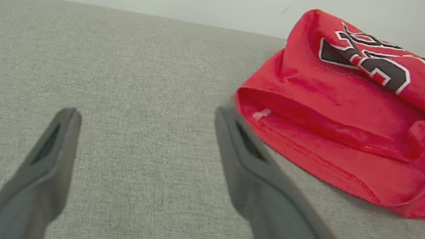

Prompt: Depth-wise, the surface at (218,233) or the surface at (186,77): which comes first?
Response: The surface at (218,233)

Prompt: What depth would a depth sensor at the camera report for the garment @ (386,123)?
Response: 12.9 in

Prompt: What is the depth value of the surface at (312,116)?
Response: 12.1 in

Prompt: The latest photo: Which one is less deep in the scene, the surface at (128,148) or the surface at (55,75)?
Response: The surface at (128,148)

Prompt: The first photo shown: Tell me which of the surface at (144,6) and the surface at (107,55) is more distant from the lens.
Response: The surface at (144,6)

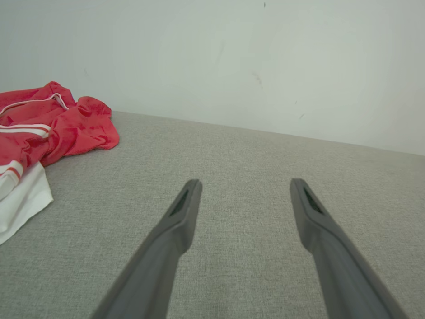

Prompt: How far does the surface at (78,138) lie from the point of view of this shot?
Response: 11.9 in

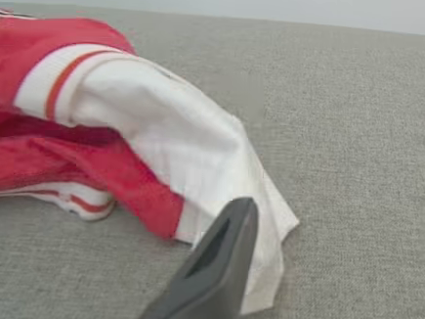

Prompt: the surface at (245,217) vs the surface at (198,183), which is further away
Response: The surface at (198,183)

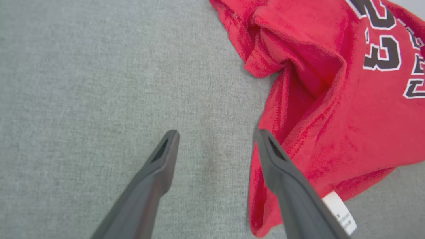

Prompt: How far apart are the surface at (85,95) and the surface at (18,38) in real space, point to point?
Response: 2.9 in

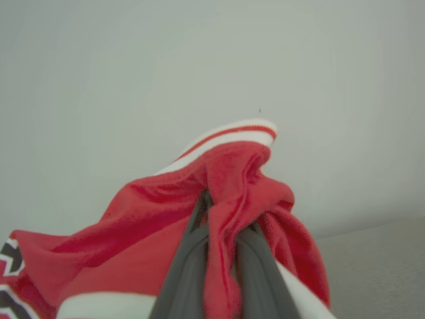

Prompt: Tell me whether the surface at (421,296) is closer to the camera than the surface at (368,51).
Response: Yep

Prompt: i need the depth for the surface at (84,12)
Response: 15.5 in

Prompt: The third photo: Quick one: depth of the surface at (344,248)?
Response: 7.6 in

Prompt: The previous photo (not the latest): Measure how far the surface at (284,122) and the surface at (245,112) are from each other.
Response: 1.4 in

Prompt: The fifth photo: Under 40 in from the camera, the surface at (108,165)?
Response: Yep

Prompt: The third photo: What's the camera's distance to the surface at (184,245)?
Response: 8.0 in

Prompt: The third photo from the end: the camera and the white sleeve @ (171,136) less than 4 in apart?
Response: Nope

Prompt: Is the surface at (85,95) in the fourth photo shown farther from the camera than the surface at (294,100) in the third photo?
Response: Nope

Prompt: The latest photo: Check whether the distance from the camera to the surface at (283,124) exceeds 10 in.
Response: Yep

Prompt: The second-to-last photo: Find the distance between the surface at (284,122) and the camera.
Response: 6.6 in

